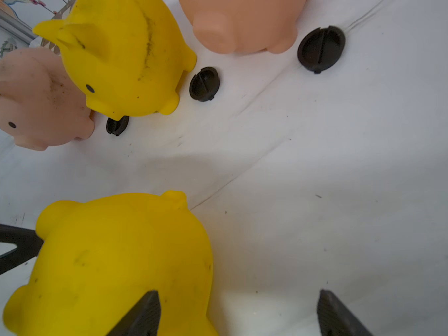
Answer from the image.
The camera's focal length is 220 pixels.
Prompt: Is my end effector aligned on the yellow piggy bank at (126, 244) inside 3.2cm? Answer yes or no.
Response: no

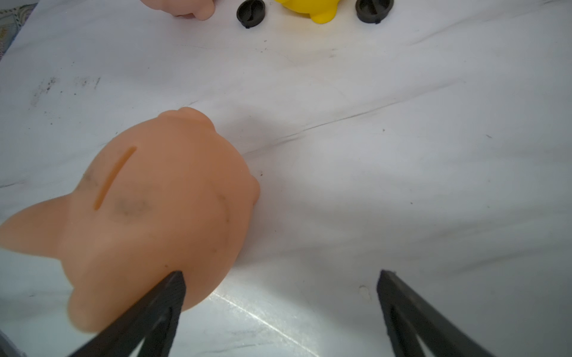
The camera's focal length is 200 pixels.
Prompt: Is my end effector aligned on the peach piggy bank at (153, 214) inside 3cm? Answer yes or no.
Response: no

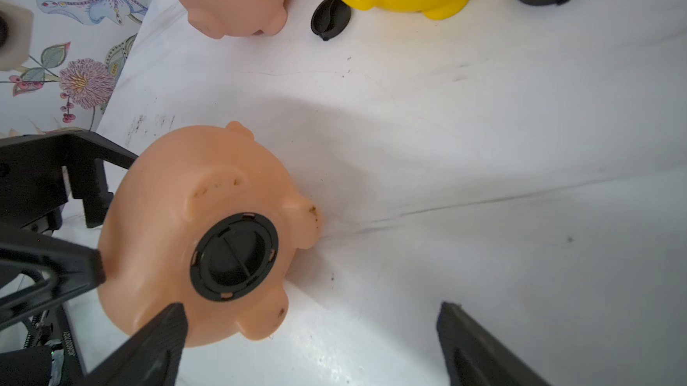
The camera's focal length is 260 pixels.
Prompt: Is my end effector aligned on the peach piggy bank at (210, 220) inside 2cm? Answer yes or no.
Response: no

